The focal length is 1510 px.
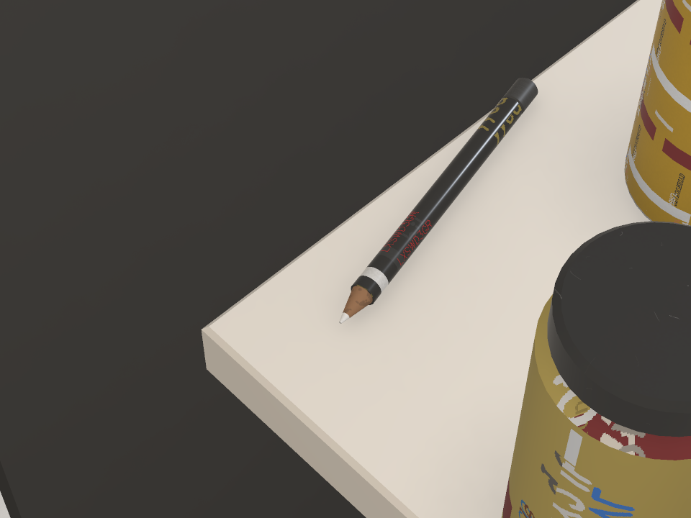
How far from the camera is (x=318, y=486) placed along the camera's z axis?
4.273 ft

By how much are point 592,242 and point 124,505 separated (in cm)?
73.3

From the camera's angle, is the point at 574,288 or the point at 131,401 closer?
the point at 574,288

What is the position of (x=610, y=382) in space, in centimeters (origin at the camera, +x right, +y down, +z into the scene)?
(6.3, 2.9, 35.7)

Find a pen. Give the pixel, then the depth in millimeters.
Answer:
(439, 198), 550 millimeters

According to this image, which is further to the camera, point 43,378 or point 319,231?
point 319,231

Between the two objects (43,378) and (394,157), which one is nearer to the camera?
(43,378)

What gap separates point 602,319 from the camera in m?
0.368

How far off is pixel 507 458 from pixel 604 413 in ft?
0.443

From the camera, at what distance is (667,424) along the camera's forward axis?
1.176ft

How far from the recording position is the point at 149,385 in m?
0.981

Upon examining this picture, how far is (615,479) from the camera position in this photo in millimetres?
380

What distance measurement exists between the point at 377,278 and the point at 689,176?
0.372 ft

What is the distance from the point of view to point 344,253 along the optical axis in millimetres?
547

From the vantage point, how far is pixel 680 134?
0.509 meters

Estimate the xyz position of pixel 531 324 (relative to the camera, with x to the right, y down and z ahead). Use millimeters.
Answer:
(65, 23, 528)

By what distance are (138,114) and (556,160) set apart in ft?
0.969

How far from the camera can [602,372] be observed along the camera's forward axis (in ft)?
1.176
